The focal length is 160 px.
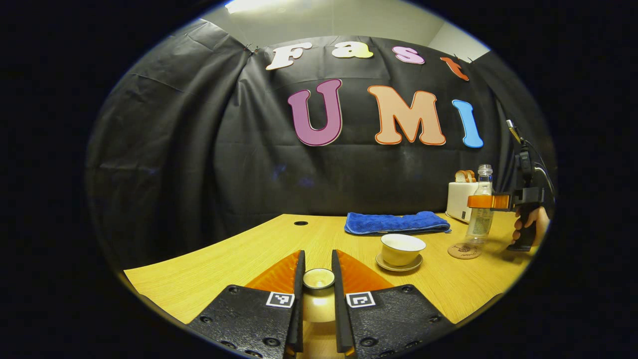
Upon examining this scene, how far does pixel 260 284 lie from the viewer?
0.255 feet

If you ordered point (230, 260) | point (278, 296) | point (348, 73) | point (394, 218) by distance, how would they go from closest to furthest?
1. point (278, 296)
2. point (230, 260)
3. point (394, 218)
4. point (348, 73)

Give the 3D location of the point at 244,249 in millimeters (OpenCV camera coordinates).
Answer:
(-172, 175, 309)

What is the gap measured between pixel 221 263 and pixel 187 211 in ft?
1.38

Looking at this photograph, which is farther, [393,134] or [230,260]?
[393,134]

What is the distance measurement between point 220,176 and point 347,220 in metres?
0.55

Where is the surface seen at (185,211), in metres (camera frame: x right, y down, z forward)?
(-0.523, 0.131, 0.452)

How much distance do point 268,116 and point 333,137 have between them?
36.2 cm

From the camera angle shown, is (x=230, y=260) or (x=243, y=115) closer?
(x=230, y=260)

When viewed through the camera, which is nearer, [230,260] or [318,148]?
[230,260]

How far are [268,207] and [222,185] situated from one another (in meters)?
0.24

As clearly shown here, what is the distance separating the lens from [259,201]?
69.8 centimetres

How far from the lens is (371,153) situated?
60.5 cm

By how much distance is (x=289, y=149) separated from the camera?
69.5cm

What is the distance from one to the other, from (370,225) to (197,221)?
2.137 feet

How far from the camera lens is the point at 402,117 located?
0.55 metres

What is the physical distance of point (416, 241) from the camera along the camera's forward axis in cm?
23.2

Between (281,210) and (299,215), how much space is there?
0.294 ft

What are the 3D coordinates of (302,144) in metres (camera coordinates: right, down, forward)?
(-0.072, -0.187, 0.684)

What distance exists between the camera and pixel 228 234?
0.62 m

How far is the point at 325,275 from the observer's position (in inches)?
3.97

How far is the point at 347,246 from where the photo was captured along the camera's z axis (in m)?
0.35

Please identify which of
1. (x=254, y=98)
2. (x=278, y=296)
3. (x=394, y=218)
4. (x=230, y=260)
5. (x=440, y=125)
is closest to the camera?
(x=278, y=296)
